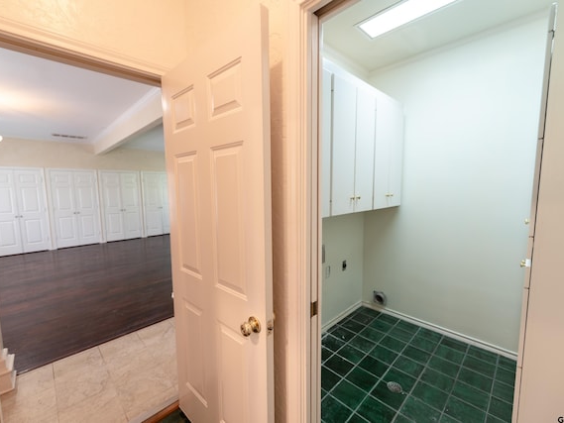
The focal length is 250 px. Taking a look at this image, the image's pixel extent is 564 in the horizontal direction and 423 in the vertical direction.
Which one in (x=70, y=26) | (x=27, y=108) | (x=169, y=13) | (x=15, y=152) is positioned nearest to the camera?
(x=70, y=26)

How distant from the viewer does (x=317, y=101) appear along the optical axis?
0.96m

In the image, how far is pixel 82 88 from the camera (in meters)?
2.82

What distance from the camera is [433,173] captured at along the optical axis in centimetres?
243

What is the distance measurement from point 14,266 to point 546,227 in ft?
23.2

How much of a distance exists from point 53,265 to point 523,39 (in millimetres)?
7147

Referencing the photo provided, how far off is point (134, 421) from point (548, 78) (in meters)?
2.69

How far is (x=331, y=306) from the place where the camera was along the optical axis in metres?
2.58

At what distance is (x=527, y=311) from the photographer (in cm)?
102

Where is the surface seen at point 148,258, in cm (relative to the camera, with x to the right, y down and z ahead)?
(-287, 100, 518)

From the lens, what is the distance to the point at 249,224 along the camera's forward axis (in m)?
0.93

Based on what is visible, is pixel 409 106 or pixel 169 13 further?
pixel 409 106

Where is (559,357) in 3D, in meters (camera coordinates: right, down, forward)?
(1.05, 0.55, 0.97)

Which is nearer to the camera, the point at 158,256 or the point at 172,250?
the point at 172,250

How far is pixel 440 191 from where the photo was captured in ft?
7.90

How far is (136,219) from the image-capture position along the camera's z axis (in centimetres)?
708

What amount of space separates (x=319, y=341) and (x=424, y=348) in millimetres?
1727

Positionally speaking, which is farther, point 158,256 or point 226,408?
point 158,256

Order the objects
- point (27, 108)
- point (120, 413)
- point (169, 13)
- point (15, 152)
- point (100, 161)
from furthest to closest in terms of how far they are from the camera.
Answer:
point (100, 161) → point (15, 152) → point (27, 108) → point (120, 413) → point (169, 13)

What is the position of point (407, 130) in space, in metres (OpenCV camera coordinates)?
(1.26, -0.82, 2.54)

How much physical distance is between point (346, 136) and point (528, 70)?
4.78 feet

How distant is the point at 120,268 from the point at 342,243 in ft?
13.5

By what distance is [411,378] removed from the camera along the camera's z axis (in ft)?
6.19
